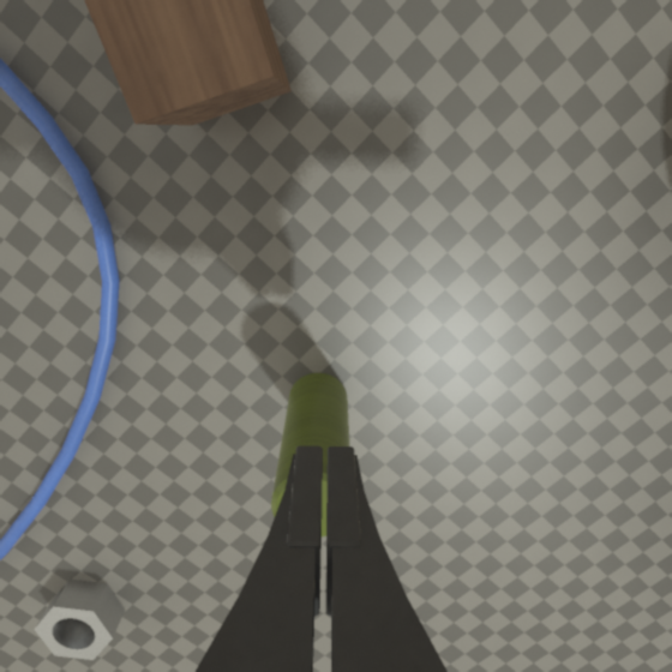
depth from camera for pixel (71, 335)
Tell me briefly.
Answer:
I'd estimate 17.9 cm.
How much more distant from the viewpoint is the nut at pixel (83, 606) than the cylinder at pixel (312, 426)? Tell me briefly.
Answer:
By about 5.5 cm.
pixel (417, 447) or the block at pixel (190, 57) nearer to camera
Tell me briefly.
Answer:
That would be the block at pixel (190, 57).
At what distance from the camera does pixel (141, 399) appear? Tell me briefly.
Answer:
Pixel (141, 399) sits about 18.7 cm away.
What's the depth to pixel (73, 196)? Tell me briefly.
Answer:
Close to 16.3 cm.
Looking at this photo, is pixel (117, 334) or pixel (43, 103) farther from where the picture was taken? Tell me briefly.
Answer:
Pixel (117, 334) is more distant.
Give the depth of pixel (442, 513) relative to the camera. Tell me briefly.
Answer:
That's 20.5 cm.
